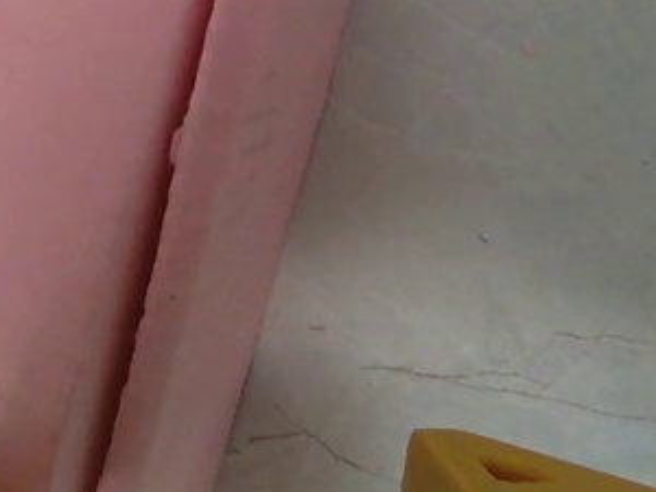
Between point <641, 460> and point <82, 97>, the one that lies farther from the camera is point <641, 460>.
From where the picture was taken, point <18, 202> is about 3.6 in away.
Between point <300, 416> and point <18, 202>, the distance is 2.6 in.
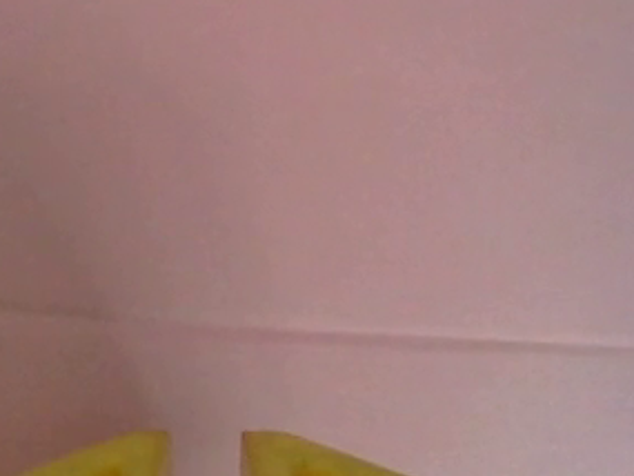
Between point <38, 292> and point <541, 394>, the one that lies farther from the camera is point <541, 394>.
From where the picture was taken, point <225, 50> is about 4.3 in away.
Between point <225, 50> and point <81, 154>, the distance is 0.9 in.
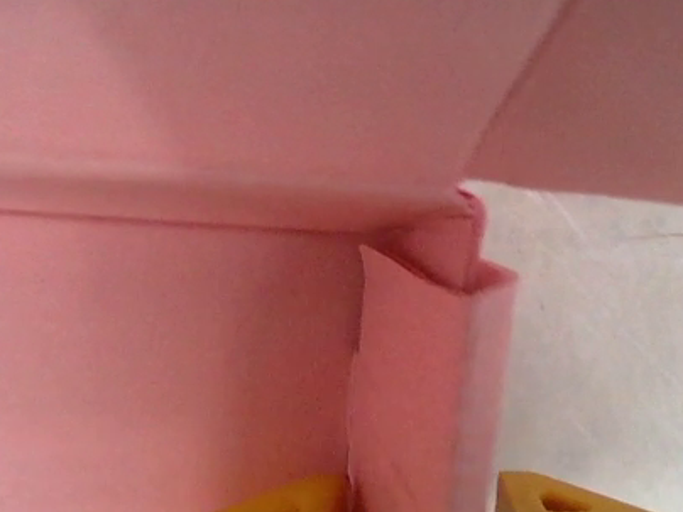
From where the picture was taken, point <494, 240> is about 3.8 in away.
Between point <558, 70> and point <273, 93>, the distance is 1.5 in.
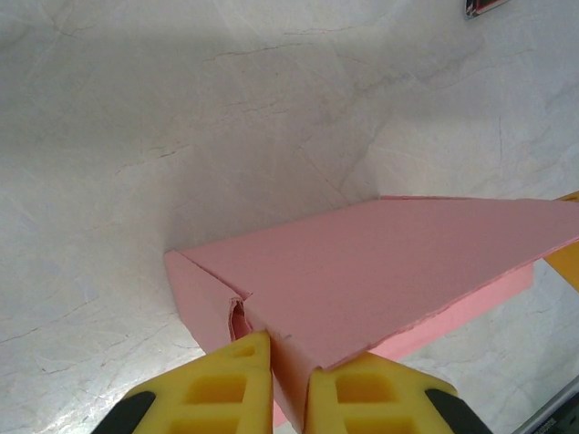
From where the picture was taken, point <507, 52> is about 12.9 in away.
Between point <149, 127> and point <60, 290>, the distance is 3.5 in.
